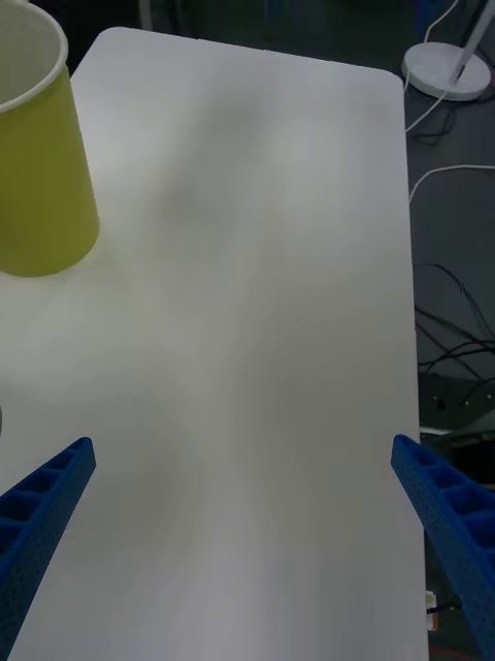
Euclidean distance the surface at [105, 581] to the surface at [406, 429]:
34.1 centimetres
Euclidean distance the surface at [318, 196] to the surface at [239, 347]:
28.7 centimetres
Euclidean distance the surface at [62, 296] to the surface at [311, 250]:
33.5 centimetres
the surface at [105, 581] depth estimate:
36.5 centimetres
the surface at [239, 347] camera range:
48.7 centimetres
